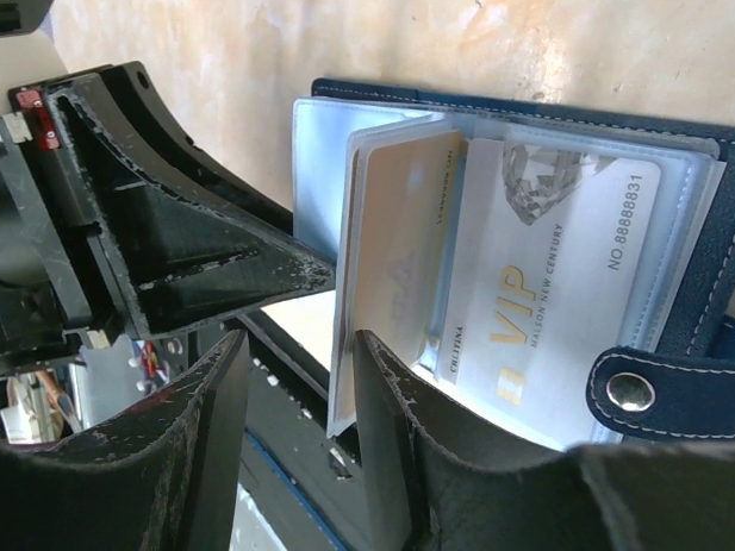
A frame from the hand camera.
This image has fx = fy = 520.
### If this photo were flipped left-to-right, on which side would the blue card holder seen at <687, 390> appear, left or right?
left

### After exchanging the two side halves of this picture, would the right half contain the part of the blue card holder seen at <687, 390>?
no

